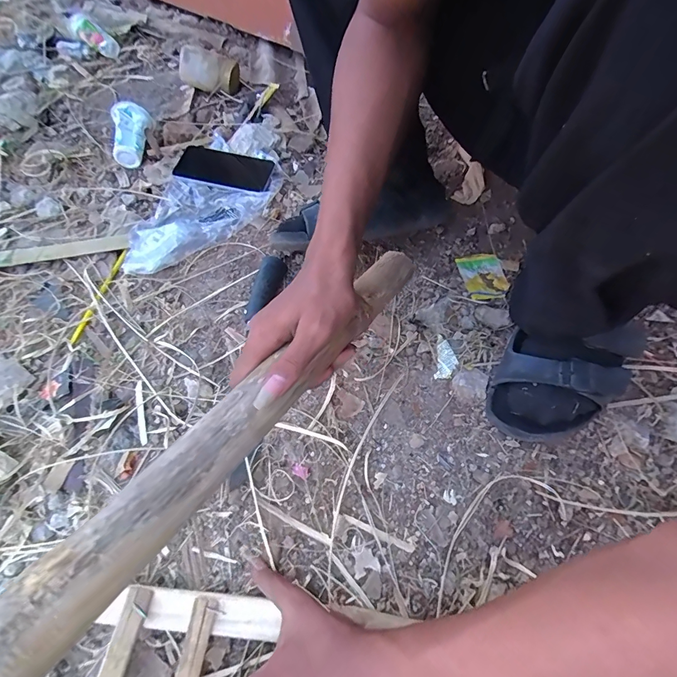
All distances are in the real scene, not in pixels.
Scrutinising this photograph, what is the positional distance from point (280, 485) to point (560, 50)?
0.467m

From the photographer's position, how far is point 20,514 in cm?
36.6

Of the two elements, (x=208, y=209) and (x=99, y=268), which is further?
(x=208, y=209)

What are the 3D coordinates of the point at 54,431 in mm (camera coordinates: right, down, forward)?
(-310, 102, 413)

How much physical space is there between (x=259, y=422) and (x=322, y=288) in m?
0.107

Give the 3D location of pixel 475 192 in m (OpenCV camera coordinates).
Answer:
(0.209, -0.221, 0.574)

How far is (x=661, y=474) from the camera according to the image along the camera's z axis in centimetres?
37.4

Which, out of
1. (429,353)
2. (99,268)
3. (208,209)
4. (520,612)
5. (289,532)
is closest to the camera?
(520,612)

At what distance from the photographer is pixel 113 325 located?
1.624 ft

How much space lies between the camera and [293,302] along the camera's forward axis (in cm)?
28.6

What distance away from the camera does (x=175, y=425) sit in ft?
1.376

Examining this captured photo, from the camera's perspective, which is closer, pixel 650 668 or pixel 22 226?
pixel 650 668

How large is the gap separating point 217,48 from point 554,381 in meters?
1.031

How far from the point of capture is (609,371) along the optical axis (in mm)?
375

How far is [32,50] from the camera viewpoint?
0.913 meters

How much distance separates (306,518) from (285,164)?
0.580 meters

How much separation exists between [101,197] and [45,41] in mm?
651

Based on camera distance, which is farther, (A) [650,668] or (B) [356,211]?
(B) [356,211]

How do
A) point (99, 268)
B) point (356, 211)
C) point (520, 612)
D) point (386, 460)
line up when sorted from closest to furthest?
point (520, 612) < point (356, 211) < point (386, 460) < point (99, 268)

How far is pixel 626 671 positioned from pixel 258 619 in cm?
25.8

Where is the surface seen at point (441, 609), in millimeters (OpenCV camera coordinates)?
(89, 234, 326)

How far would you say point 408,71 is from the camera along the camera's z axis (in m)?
0.312

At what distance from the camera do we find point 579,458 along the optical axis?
38.8 cm
